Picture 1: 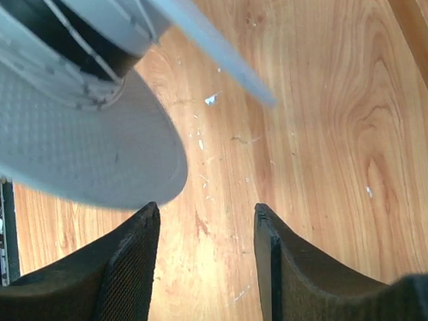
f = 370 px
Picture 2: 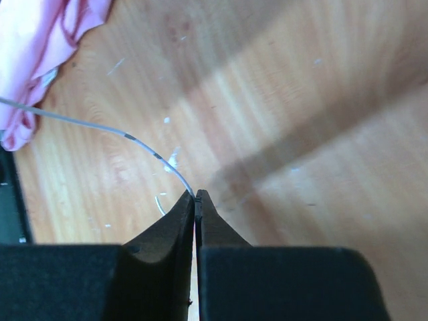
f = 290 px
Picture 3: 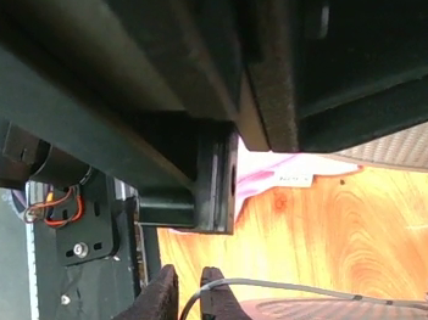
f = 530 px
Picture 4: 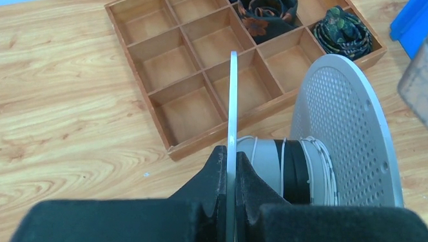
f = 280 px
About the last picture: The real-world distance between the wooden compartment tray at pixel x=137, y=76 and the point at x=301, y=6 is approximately 30.1 cm.
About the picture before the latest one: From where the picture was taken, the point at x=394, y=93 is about 10.0 cm away.
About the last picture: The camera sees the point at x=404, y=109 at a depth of 40.2 cm.
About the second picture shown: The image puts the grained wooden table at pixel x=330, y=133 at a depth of 12.6 cm.
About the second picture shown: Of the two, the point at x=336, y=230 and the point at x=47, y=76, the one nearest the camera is the point at x=336, y=230.
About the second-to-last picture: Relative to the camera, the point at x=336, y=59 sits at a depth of 8.3 cm.
